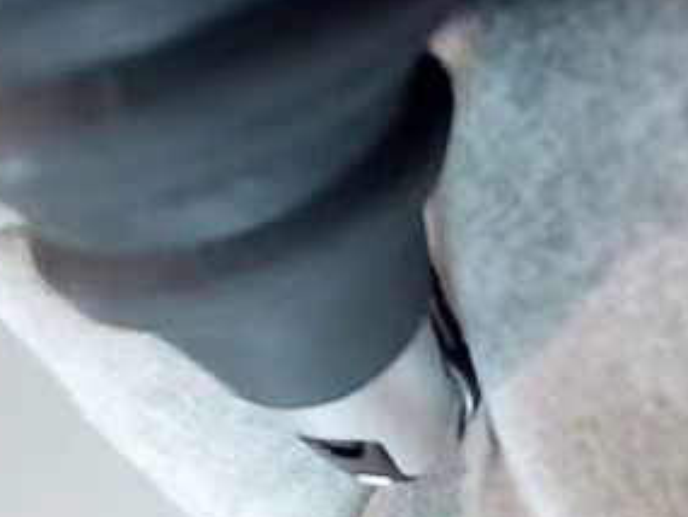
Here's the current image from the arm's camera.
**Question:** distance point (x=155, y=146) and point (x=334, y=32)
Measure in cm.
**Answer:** 2.4cm

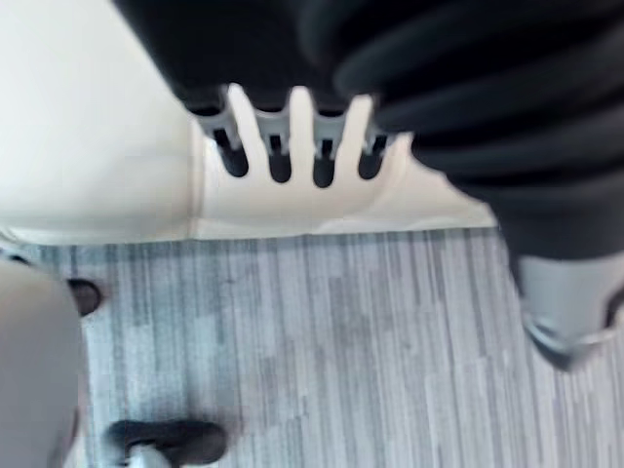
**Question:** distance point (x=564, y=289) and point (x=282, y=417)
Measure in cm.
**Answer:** 60.7cm

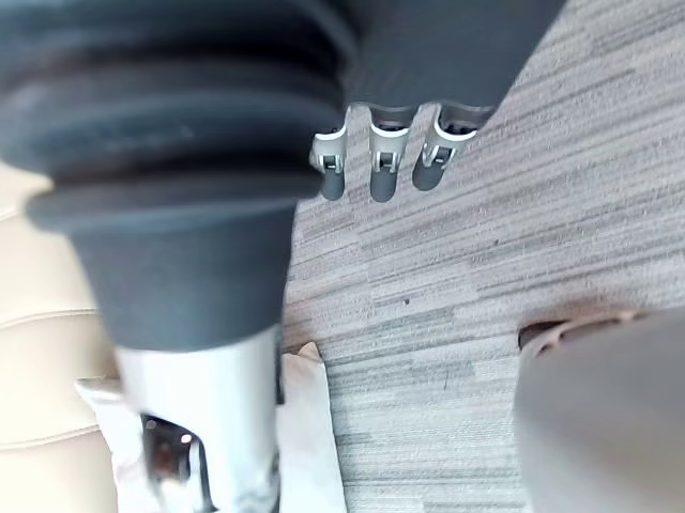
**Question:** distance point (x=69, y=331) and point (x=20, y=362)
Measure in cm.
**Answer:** 7.4cm

